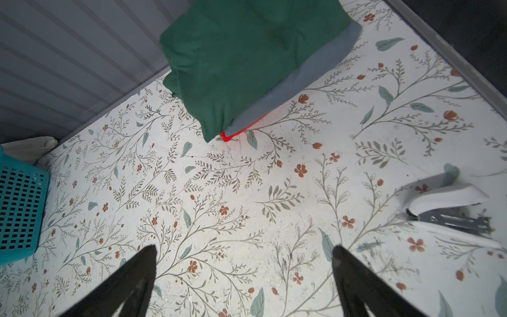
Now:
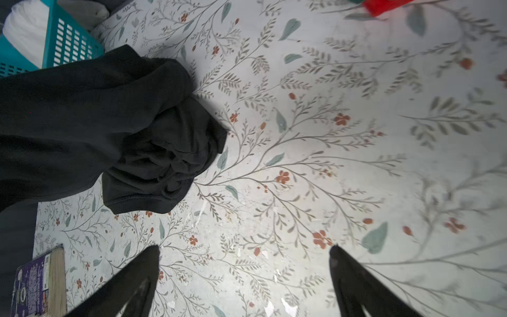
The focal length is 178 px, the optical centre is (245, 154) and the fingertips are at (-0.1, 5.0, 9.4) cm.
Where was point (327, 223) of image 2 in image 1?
[226, 301]
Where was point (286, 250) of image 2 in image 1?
out of view
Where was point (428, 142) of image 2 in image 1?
[272, 218]
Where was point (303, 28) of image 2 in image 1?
[194, 147]
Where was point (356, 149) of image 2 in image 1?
[235, 232]
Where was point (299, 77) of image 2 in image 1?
[195, 182]
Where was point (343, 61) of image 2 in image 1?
[219, 168]
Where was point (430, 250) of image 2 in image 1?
[290, 303]
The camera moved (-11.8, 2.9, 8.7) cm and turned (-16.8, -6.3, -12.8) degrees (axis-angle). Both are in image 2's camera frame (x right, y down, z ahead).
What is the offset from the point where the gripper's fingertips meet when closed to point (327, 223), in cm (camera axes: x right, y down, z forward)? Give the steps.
Same point in image 1: (226, 301)
Lens distortion: small
Corrected for the turn = (226, 301) rotated by (16.8, 6.3, 12.8) degrees = (226, 224)
Shift in x = 226 - 327 = -101 px
Pixels from centre = 226 - 245 = -19 px
Depth = (focal length × move right - pixels from centre × move ahead) / shift = (178 × (-11.8) - (-19) × 8.7) / (-101) = (-2100.4 - (-165.3)) / (-101) = -1935.1 / (-101) = 19.2 cm
Right of the camera ≈ 8.9 cm
Down from the camera ≈ 7.0 cm
Offset = (right, down, depth) - fingertips = (8.9, 7.0, 19.2) - (-0.1, 5.0, 9.4) = (9.0, 2.0, 9.8) cm
Would closing now pinch that exact spot? no
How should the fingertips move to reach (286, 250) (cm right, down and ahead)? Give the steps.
Same point in image 1: out of view, so can't triangulate
Depth ≈ 20.9 cm
Right of the camera ≈ 4.9 cm
Down from the camera ≈ 10.5 cm
Offset = (right, down, depth) - fingertips = (4.9, 10.5, 20.9) - (-0.1, 5.0, 9.4) = (5.0, 5.5, 11.5) cm
Would closing now pinch that exact spot? no
